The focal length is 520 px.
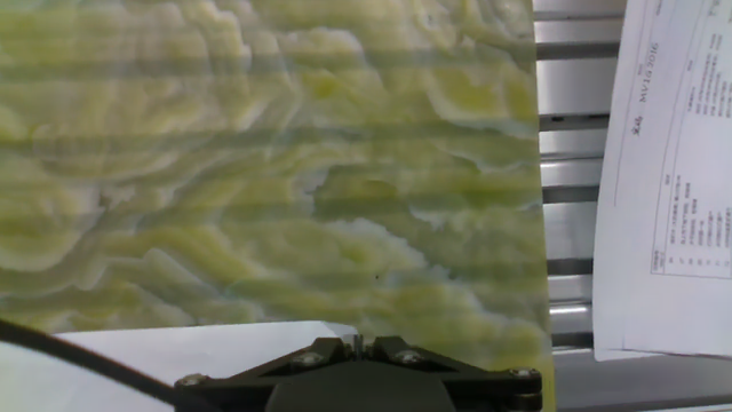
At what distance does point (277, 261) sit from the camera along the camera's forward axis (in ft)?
0.888

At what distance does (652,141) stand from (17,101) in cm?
33.3

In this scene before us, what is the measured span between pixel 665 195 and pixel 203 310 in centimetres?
25.3

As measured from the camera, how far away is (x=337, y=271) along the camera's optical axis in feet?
0.892

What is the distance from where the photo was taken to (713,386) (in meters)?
0.281

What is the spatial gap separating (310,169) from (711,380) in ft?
0.807

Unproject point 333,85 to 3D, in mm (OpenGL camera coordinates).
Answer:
(-19, 62, -277)

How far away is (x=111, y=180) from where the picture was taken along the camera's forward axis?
0.880 ft

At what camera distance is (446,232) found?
27.6 centimetres

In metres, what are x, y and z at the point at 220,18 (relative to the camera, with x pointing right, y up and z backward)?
(-0.079, 0.097, -0.276)

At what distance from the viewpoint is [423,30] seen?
11.05 inches

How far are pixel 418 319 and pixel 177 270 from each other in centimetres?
12.8

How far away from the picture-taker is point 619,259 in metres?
0.278

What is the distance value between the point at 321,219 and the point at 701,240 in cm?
20.6

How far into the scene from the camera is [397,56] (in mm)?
279

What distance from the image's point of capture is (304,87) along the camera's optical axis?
27.6 centimetres

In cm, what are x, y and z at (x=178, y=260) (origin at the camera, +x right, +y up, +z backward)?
(-9.8, -3.1, -26.8)

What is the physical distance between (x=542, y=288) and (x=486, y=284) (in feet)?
0.099
